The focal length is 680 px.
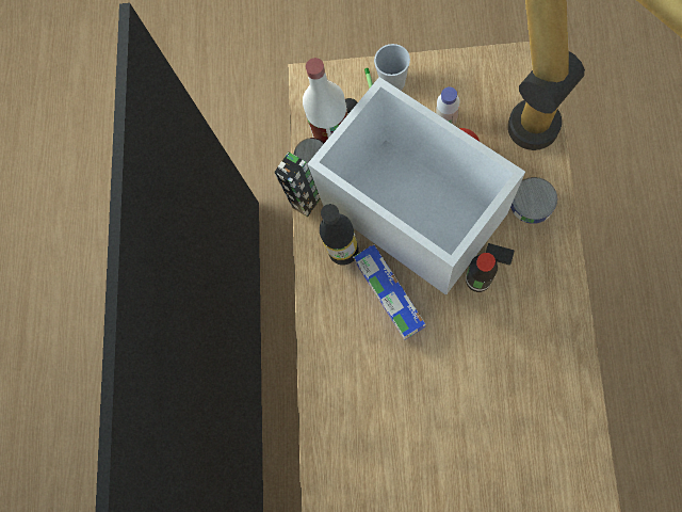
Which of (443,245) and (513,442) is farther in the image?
(443,245)

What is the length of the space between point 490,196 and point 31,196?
1.78 m

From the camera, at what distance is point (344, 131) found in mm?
1155

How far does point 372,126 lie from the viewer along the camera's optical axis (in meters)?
1.26

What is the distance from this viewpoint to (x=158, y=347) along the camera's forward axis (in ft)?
4.14

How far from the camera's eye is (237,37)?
2.47m

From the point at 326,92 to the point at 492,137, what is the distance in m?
0.39

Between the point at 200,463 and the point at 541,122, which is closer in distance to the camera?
the point at 541,122

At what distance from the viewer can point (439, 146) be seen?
1215 millimetres

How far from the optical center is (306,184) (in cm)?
123.8

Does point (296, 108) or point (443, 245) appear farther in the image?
point (296, 108)

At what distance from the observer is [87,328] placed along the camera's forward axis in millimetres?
2240

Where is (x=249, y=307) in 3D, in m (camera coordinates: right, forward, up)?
(-0.276, 2.046, -0.157)

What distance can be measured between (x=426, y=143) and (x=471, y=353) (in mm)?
396

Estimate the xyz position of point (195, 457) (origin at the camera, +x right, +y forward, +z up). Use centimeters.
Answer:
(-30.9, 143.4, -42.6)

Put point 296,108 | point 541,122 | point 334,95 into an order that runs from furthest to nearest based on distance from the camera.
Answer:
point 296,108 → point 541,122 → point 334,95

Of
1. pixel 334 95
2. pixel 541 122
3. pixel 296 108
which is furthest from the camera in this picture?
pixel 296 108

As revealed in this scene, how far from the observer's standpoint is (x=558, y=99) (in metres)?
1.15

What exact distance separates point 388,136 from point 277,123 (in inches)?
43.04

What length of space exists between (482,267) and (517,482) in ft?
1.27

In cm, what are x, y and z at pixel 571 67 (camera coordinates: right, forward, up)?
(39.0, 114.1, 31.8)

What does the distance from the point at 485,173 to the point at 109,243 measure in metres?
0.65

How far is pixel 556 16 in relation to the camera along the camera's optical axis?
3.308ft
